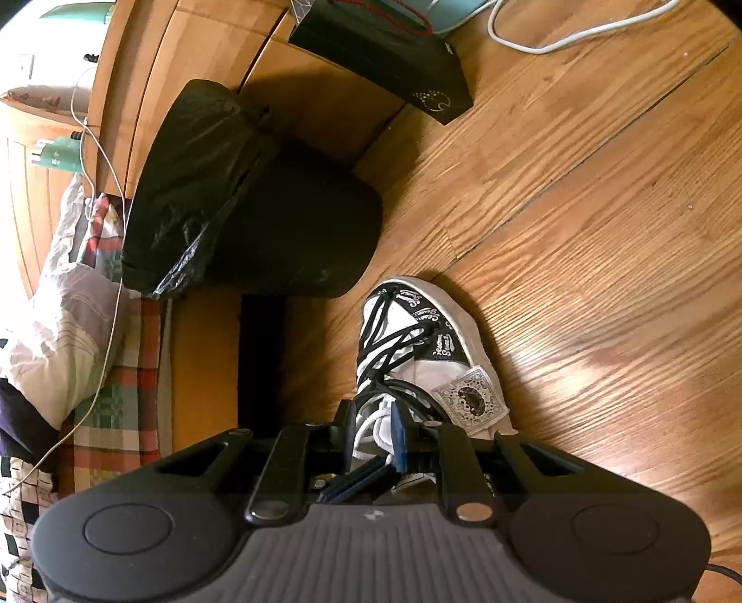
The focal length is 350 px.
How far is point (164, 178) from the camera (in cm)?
25.4
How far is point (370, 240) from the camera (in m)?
0.44
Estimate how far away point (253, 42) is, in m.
0.32
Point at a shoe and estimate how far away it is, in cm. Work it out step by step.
Position in the image: (421, 350)
Opposite edges: (356, 372), (484, 350)
Size in the image = √((484 - 356)² + (372 - 350)²) = 130 px
Real size ≈ 10.8 cm
Depth = focal length · real size / size in the image = 350 · 10.8 / 130 = 29.1 cm
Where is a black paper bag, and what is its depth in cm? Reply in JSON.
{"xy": [364, 36], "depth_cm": 24.7}
